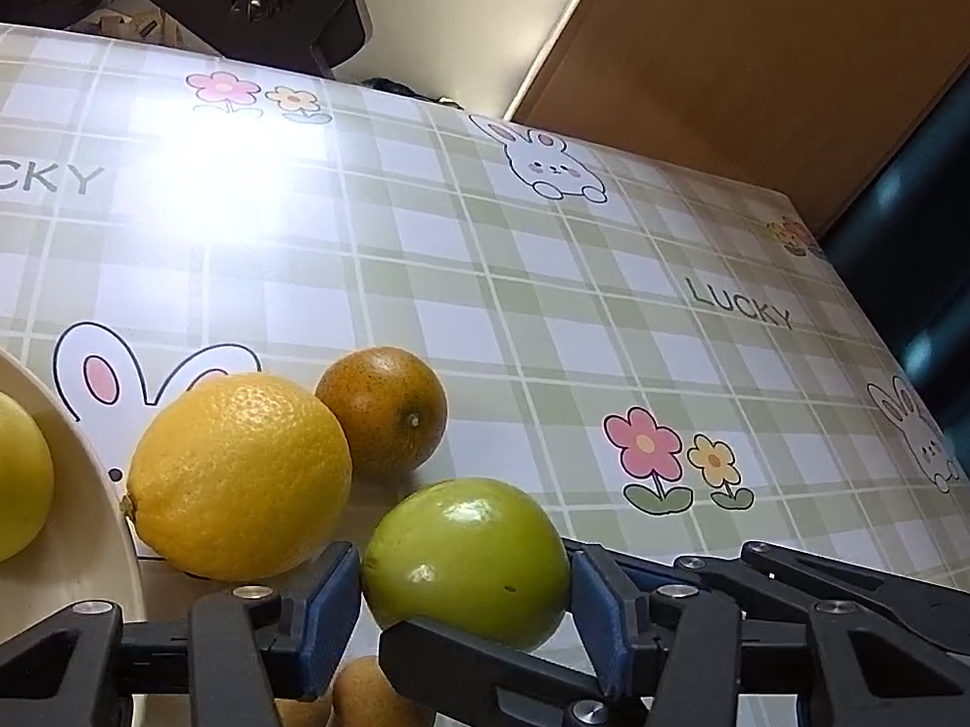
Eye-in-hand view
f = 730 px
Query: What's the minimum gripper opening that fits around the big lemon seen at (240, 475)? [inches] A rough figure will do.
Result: 2 inches
